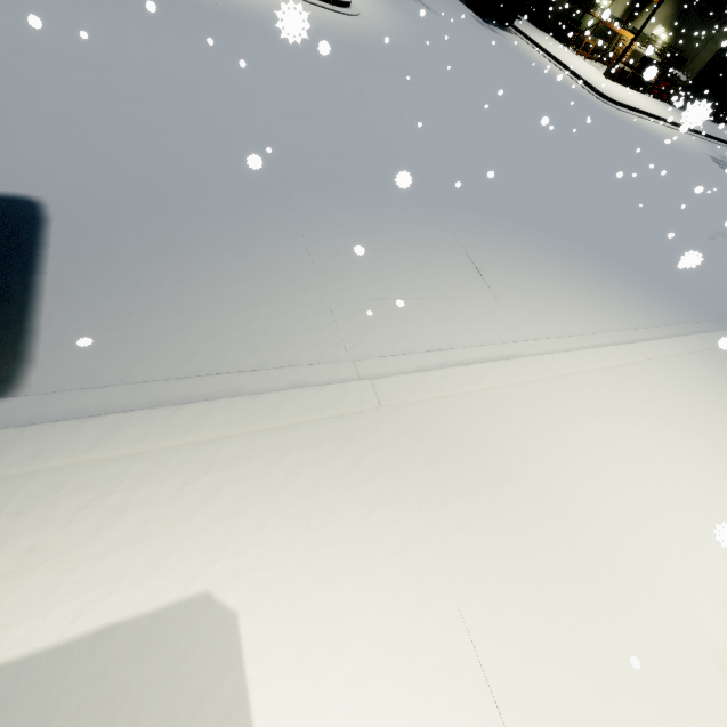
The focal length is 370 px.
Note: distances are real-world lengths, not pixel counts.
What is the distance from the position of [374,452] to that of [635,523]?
3.06 meters

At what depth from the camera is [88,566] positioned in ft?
7.77

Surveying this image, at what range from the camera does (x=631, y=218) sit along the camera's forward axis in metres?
10.7

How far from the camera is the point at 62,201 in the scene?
430cm

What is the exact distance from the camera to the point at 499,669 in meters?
2.79

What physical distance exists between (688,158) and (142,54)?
25.1 meters

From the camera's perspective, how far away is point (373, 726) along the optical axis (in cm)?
238

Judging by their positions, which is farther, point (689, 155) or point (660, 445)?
point (689, 155)

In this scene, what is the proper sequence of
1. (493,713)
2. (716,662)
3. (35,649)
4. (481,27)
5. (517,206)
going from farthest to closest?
(481,27) > (517,206) > (716,662) > (493,713) > (35,649)

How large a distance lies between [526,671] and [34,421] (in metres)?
4.32

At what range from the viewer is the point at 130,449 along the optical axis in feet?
9.19

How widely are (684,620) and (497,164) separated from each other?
9.82 meters

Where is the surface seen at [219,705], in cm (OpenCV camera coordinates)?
(-87, 207, 221)

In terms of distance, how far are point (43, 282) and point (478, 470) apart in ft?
15.7

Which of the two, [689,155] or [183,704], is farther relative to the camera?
[689,155]

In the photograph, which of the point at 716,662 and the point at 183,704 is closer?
the point at 183,704

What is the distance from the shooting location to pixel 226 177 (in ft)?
18.3

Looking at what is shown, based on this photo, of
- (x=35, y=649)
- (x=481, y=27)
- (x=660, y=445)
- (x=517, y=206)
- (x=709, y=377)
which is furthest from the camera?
(x=481, y=27)

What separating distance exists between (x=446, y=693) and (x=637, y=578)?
7.80ft

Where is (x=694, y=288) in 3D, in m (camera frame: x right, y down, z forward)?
(8.34, -1.90, 9.22)

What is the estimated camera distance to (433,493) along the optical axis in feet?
11.3

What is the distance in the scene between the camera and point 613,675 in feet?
10.00

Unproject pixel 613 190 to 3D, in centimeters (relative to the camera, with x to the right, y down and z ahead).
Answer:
(799, -555, 1169)
